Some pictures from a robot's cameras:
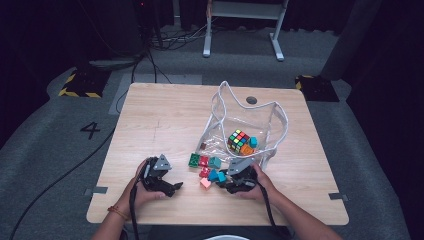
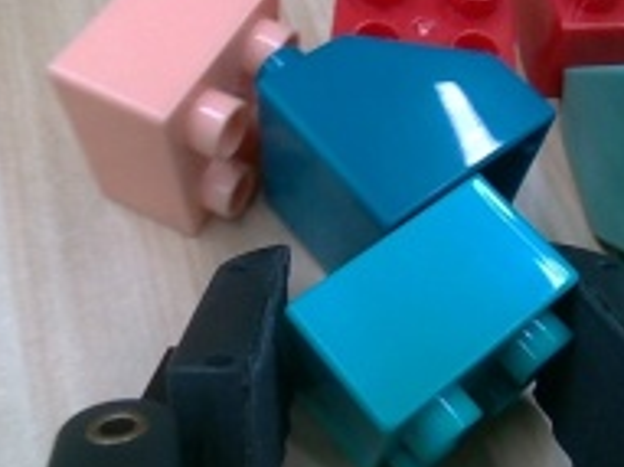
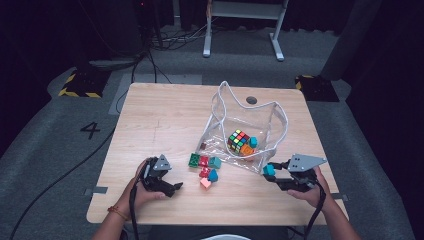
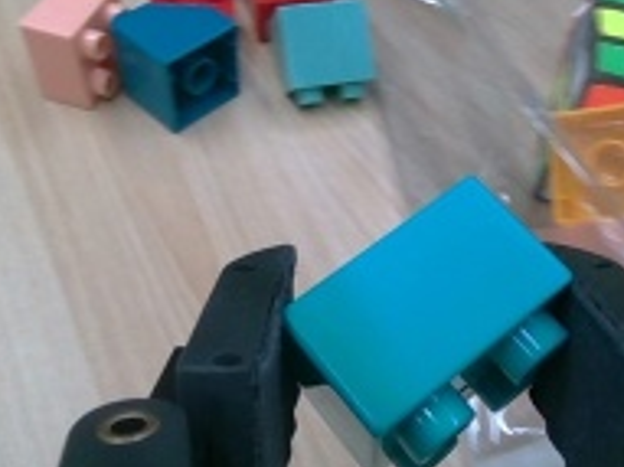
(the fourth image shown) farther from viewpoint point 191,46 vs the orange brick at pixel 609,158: point 191,46
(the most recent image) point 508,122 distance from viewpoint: 27 cm
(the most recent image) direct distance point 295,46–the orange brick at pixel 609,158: 11 cm
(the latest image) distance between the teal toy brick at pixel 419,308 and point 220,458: 3 cm
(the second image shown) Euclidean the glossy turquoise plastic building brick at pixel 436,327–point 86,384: 6 cm
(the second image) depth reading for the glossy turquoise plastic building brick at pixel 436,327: 7 cm
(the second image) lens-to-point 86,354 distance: 11 cm
